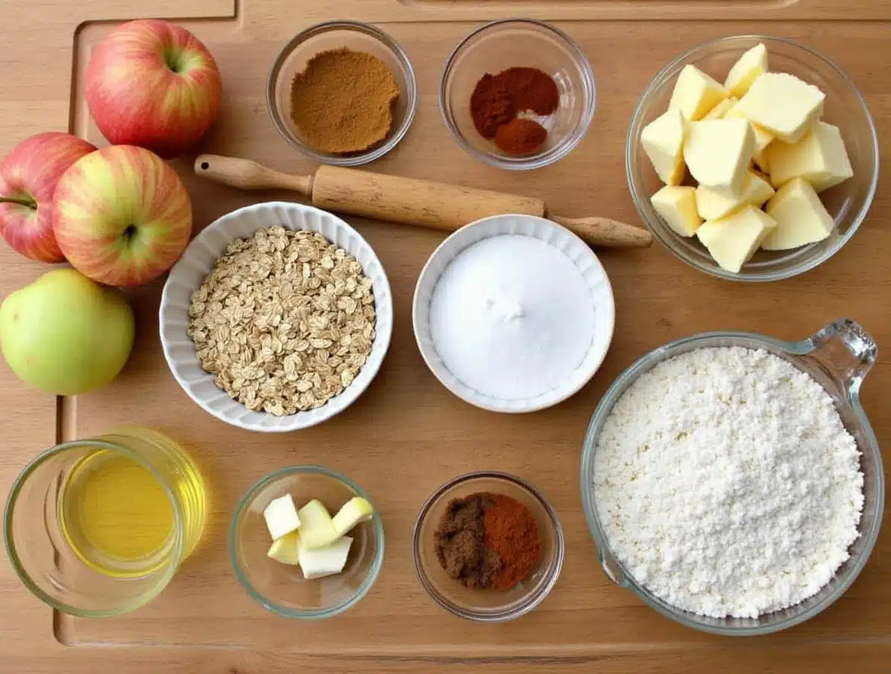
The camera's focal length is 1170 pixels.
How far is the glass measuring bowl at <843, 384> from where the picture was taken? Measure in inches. 26.0 in.
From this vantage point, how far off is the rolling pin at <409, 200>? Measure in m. 0.681 m.
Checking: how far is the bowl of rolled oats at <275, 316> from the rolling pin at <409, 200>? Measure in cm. 10.3 cm.
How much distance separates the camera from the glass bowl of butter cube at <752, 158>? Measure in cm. 66.2 cm.
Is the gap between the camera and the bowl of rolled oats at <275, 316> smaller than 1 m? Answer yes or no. Yes.
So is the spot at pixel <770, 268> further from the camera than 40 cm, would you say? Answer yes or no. Yes.
